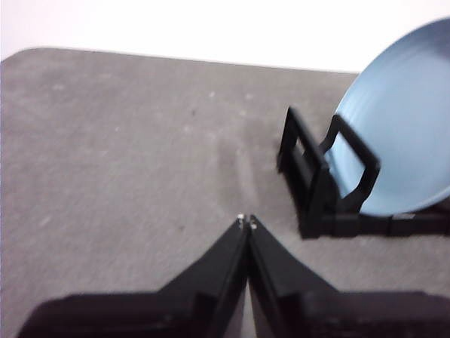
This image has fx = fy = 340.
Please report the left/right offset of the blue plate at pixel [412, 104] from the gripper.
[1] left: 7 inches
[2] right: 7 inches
[2] right: 7 inches
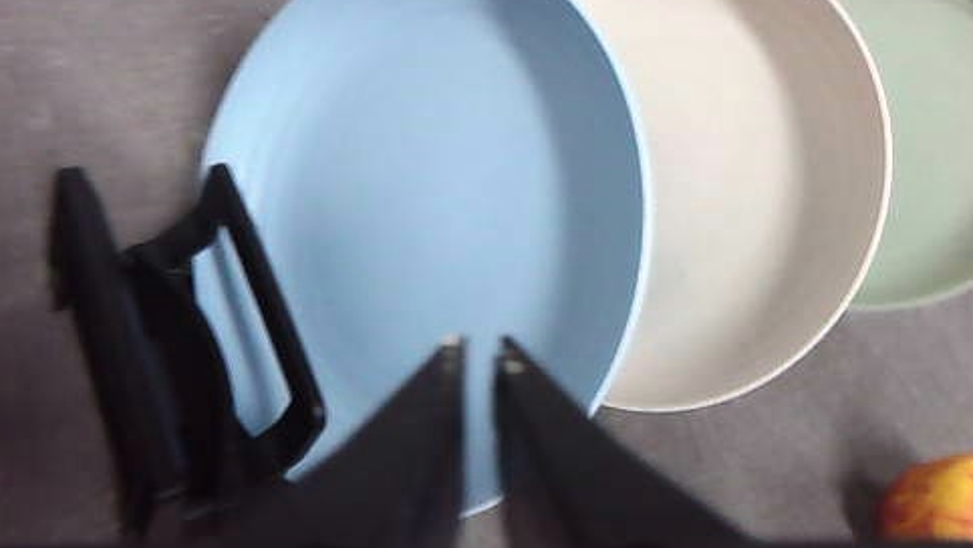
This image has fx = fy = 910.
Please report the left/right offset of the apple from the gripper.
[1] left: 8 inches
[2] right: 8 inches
[2] right: 8 inches
